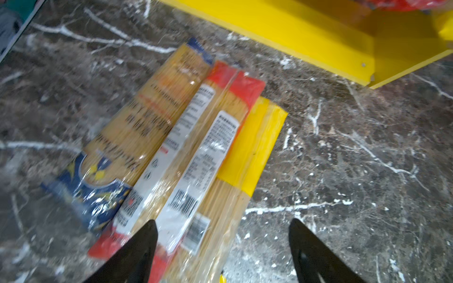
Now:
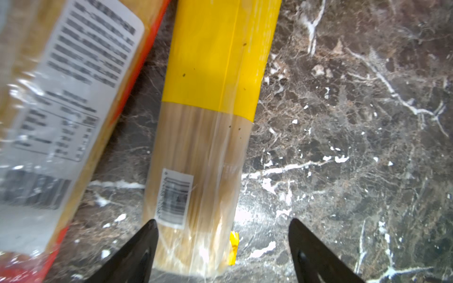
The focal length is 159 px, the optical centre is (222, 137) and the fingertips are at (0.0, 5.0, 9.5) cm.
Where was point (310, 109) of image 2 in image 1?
[320, 166]
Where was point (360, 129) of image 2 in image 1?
[357, 181]
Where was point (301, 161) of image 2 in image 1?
[319, 201]
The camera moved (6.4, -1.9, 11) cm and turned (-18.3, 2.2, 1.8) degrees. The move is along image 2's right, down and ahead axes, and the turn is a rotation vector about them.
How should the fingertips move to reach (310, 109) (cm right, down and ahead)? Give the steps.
Match in image 1: (320, 166)
Lens distortion: small
Without the rotation = (320, 166) rotated by (18.3, -2.2, -1.8) degrees = (311, 112)
Shift in y = 112 - 109 = 3 px, too small to triangulate
Depth by eye ≈ 17.5 cm
Right of the camera ≈ 9.7 cm
Down from the camera ≈ -2.9 cm
From the fingertips = (right, down, depth) - fingertips = (9.7, -2.9, 17.5) - (0.0, 5.0, 9.5) = (9.7, -7.9, 8.0) cm
Between the fingers? no
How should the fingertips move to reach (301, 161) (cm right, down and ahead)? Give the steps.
Match in image 1: (319, 201)
Lens distortion: small, but non-square pixels can throw off triangulation
Depth by eye ≈ 17.8 cm
Right of the camera = (x - centre x) · depth / focal length = (301 - 222) · 17.8 / 159 = 8.8 cm
Down from the camera = (y - centre y) · depth / focal length = (161 - 137) · 17.8 / 159 = 2.7 cm
From the fingertips = (right, down, depth) - fingertips = (8.8, 2.7, 17.8) - (0.0, 5.0, 9.5) = (8.8, -2.3, 8.3) cm
Between the fingers? no
